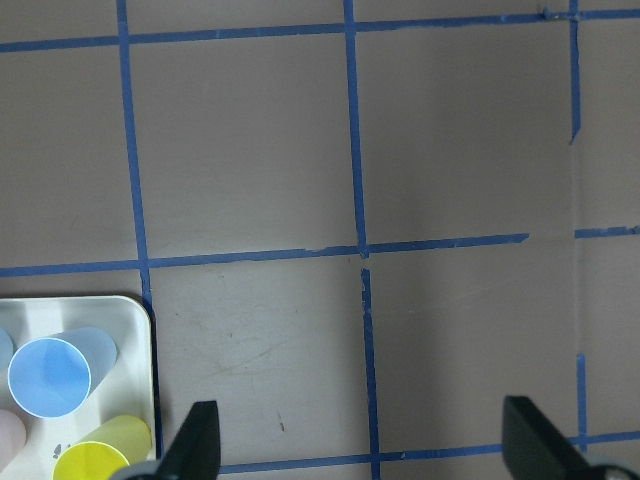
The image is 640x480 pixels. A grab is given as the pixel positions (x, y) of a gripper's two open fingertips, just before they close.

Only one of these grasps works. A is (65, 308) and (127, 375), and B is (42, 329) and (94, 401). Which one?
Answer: B

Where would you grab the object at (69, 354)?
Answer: [[45, 326], [97, 400]]

